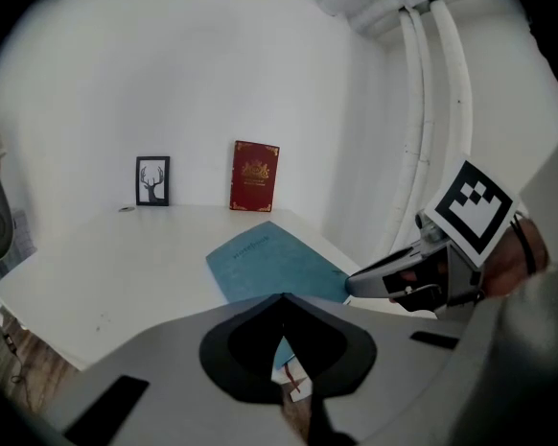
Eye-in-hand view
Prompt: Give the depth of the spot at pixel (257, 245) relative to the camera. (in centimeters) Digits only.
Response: 24.6

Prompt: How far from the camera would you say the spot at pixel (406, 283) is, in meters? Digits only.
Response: 0.106

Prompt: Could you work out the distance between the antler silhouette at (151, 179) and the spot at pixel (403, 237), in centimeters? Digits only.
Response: 103.8

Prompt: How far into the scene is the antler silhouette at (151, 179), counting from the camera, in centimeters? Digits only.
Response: 46.0

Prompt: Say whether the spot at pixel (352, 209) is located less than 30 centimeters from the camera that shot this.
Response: no

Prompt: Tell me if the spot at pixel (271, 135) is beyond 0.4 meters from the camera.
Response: yes

